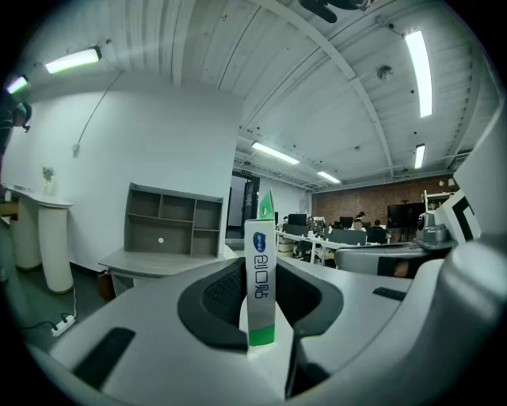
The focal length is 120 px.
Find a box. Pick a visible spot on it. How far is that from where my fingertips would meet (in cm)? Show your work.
Where the fingertips would meet: pixel (261, 256), depth ~ 11.0 cm
Box: pixel (261, 305), depth ~ 8.8 cm
Forward = object depth - fingertip depth = 8.8 - 11.0 = -2.2 cm
Right of the fingertips ~ -0.1 cm
Down from the fingertips ~ 4.0 cm
Straight-line distance = sqrt(forward**2 + right**2 + down**2) = sqrt((-2.2)**2 + (-0.1)**2 + 4.0**2) = 4.6 cm
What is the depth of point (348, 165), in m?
3.04
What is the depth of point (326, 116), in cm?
158.7
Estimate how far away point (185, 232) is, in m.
1.07
